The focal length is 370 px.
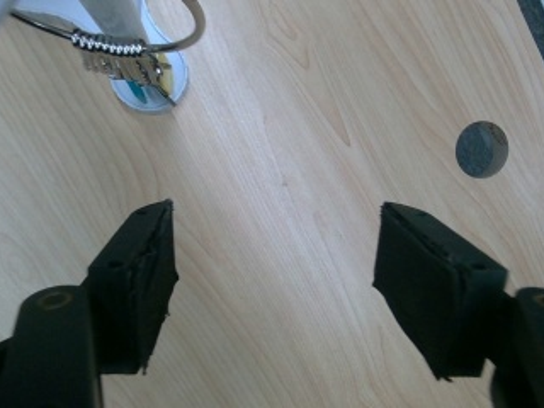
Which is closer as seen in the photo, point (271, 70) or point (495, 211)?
point (271, 70)

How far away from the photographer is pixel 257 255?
1.013 feet

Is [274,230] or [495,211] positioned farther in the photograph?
[495,211]

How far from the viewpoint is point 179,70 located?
27.8cm

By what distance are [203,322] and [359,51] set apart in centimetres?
25.8

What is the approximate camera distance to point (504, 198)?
345 millimetres

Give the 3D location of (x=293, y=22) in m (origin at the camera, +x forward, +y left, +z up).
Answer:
(0.297, -0.017, 0.145)

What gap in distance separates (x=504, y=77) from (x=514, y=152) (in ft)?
0.216

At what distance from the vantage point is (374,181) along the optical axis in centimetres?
32.2

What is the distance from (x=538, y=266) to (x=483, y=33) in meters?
0.216

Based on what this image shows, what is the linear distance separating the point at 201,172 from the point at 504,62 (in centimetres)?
27.7

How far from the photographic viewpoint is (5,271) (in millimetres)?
272

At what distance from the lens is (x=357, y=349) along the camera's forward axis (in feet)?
1.095

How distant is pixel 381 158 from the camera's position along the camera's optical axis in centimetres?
32.1

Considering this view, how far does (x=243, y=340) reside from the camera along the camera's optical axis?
1.028ft

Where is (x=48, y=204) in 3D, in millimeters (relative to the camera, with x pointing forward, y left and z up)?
(275, 174, -1)
